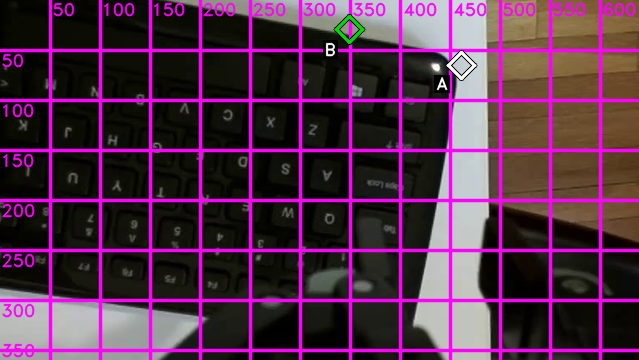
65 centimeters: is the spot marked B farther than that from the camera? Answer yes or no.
no
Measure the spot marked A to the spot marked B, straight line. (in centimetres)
I get 5.6 centimeters.
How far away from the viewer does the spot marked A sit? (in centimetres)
About 29.2 centimeters from the camera.
